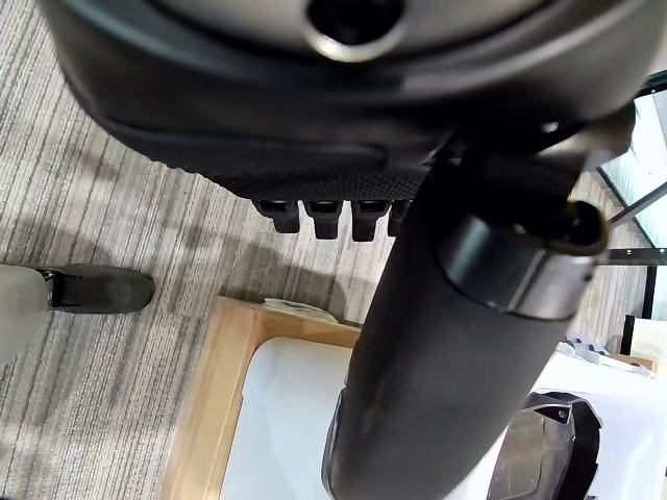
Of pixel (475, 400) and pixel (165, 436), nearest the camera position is pixel (475, 400).
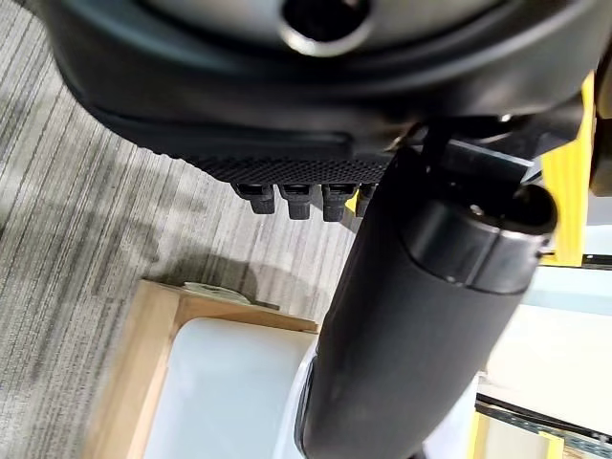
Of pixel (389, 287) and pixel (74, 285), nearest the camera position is pixel (389, 287).
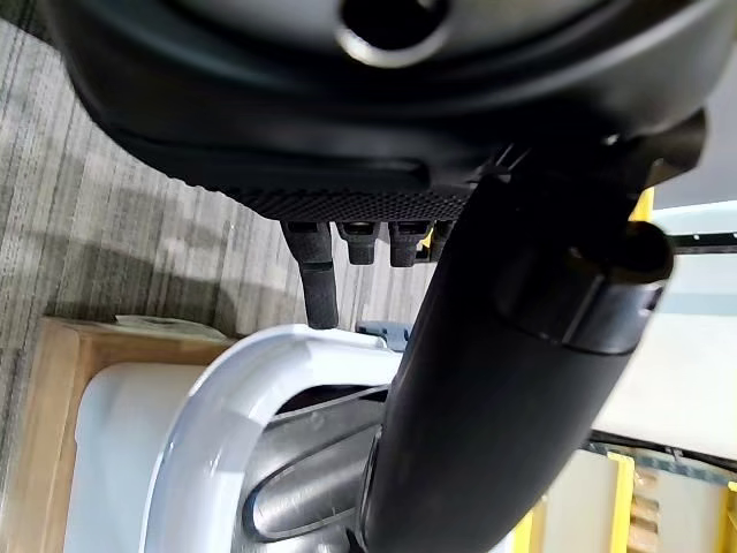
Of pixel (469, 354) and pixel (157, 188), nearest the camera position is pixel (469, 354).
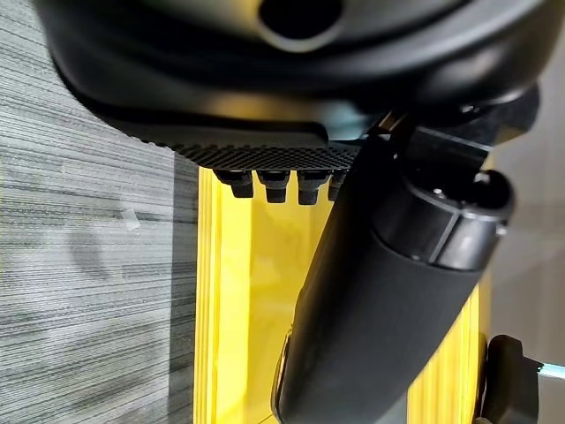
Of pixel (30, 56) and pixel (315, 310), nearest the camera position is pixel (315, 310).
